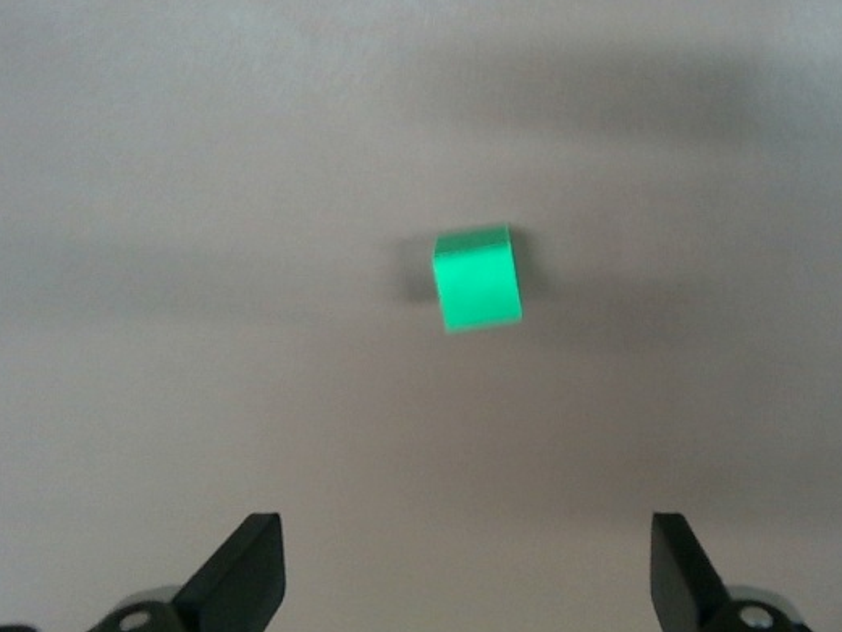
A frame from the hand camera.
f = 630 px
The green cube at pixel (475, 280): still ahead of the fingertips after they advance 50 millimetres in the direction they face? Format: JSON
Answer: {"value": true}
